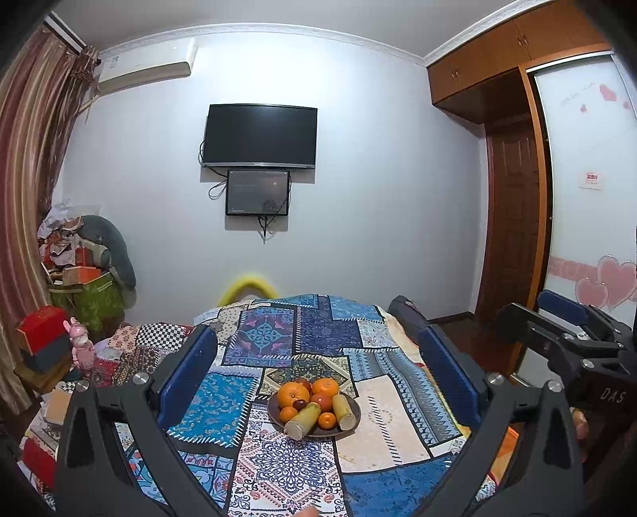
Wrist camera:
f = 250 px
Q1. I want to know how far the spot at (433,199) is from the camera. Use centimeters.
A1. 183.7 cm

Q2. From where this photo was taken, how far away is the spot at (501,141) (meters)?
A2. 1.622 m

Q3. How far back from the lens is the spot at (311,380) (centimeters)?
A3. 56.0 cm

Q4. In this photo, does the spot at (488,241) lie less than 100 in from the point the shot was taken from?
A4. yes

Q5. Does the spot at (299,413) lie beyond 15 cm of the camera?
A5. yes

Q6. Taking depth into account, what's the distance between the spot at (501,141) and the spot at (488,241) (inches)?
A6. 38.8 in

